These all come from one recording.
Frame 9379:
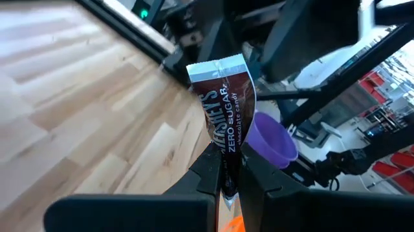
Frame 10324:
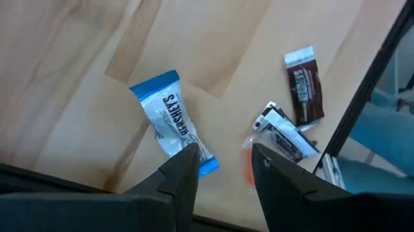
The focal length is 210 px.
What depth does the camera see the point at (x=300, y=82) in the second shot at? Around 19.2 cm
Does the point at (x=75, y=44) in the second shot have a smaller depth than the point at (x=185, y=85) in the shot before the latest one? Yep
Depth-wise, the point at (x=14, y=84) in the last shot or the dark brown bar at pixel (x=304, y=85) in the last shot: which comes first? The point at (x=14, y=84) in the last shot
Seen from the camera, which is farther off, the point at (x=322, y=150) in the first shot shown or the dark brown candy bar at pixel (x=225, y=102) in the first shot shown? The point at (x=322, y=150) in the first shot shown
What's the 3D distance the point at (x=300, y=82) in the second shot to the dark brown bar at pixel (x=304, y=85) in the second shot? Around 0.5 cm
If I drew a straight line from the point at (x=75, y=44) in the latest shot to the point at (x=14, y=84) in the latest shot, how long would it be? Around 4.6 cm
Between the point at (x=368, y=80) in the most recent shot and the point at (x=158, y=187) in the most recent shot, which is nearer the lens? The point at (x=158, y=187) in the most recent shot
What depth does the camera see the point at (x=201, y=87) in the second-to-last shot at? Around 8.8 cm
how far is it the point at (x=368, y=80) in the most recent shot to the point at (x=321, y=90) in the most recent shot Around 8.2 cm
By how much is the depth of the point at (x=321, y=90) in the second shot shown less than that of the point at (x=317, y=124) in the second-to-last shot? 195.6 cm
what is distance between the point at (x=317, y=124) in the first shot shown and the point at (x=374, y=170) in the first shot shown Around 254.6 cm
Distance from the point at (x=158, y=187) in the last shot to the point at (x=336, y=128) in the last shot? Around 23.4 cm
